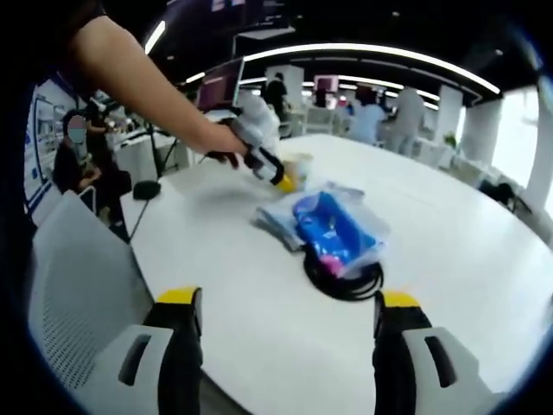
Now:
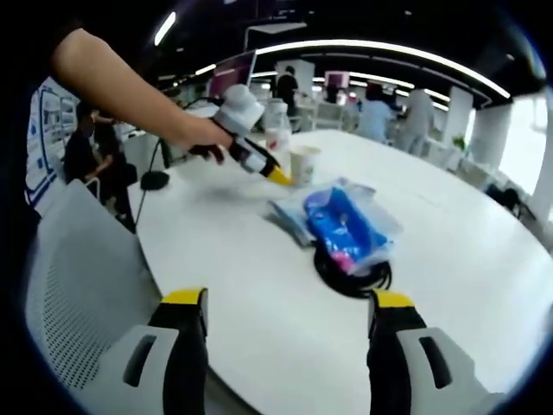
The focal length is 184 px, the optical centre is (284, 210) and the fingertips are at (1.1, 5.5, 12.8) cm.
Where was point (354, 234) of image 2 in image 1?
[343, 237]
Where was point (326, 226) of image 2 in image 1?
[314, 231]
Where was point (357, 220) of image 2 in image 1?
[345, 223]
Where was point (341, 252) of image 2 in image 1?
[331, 256]
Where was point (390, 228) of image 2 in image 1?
[378, 230]
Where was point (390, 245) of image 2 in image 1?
[379, 246]
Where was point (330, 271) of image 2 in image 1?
[320, 274]
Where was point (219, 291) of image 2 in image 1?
[212, 296]
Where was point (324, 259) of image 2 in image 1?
[314, 263]
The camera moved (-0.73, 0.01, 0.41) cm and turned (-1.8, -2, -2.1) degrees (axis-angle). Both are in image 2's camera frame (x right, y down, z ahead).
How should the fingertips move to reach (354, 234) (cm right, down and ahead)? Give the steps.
Same point in image 1: (343, 237)
Lens distortion: small
With the camera's turn undone = (343, 237) rotated by (1.8, 2, 2.1) degrees = (349, 234)
Shift in x = 349 − 354 = -5 px, too small to triangulate
Depth ≈ 23.6 cm
Right of the camera ≈ 9.6 cm
Down from the camera ≈ 3.3 cm
Offset = (right, down, depth) − fingertips = (9.6, 3.3, 23.6) − (1.1, 5.5, 12.8) = (8.5, -2.2, 10.8) cm
Between the fingers? no
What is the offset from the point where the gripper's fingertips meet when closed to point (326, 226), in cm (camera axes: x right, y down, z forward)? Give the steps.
Same point in image 1: (314, 231)
Lens distortion: small
With the camera's turn undone = (314, 231) rotated by (1.8, 2, 2.1) degrees = (320, 226)
Shift in x = 320 − 326 = -6 px, too small to triangulate
Depth ≈ 26.0 cm
Right of the camera = (x − centre x) × depth / focal length = (326 − 284) × 26.0 / 184 = 5.9 cm
Down from the camera = (y − centre y) × depth / focal length = (226 − 210) × 26.0 / 184 = 2.3 cm
Offset = (right, down, depth) − fingertips = (5.9, 2.3, 26.0) − (1.1, 5.5, 12.8) = (4.8, -3.2, 13.2) cm
Between the fingers? no
